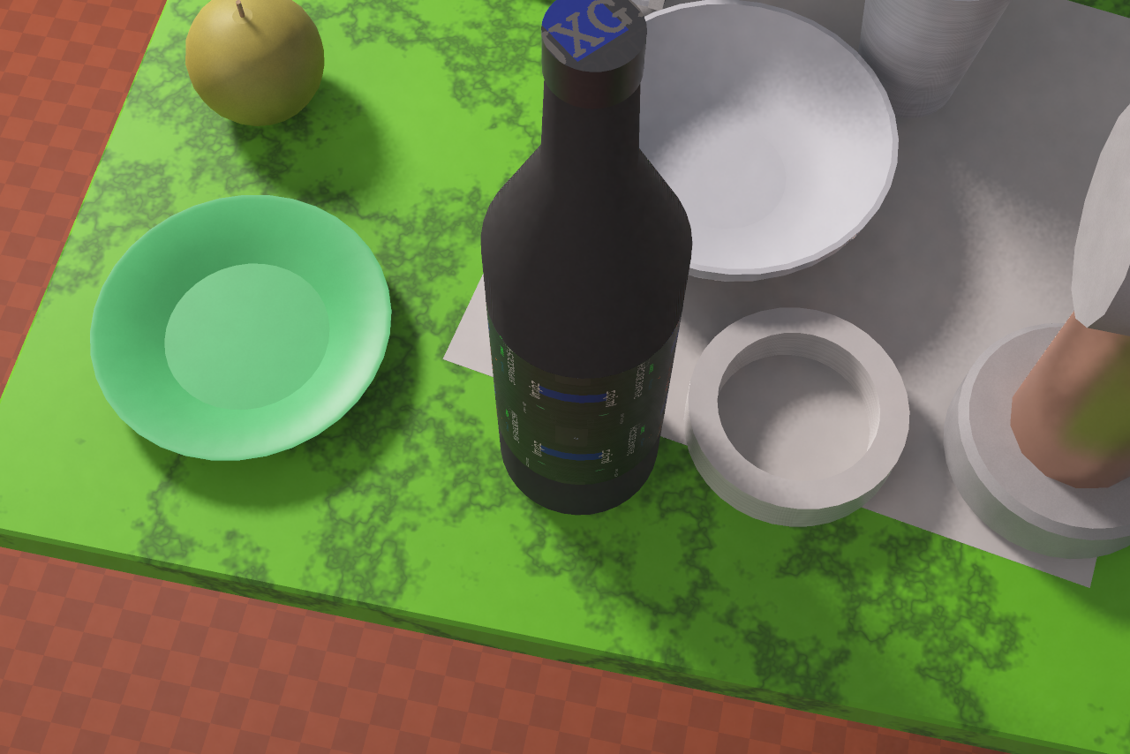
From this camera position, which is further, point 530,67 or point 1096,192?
point 530,67

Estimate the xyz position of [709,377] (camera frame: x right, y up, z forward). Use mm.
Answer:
(68, 0, 650)

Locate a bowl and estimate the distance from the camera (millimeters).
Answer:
(764,135), 733 millimeters

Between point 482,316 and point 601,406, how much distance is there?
17.1 centimetres

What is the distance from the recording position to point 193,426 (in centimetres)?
65.2

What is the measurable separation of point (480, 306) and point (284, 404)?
4.28 inches

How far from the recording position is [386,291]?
0.676m

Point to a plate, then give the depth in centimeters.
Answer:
(240, 327), 68.3 centimeters

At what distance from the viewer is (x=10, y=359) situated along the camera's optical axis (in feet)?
5.399

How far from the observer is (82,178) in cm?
175.6

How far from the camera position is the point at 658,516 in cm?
64.6

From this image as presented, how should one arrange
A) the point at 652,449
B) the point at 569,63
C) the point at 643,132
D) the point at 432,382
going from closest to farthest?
the point at 569,63 < the point at 652,449 < the point at 432,382 < the point at 643,132

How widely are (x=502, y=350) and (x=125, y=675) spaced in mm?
1110

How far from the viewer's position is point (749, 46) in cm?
73.5

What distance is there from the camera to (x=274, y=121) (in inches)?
28.21

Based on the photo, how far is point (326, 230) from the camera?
69.3 centimetres

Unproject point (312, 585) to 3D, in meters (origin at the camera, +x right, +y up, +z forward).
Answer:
(-0.115, -0.096, 0.631)

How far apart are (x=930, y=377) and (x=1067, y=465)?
0.308 ft

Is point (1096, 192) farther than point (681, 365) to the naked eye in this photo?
No
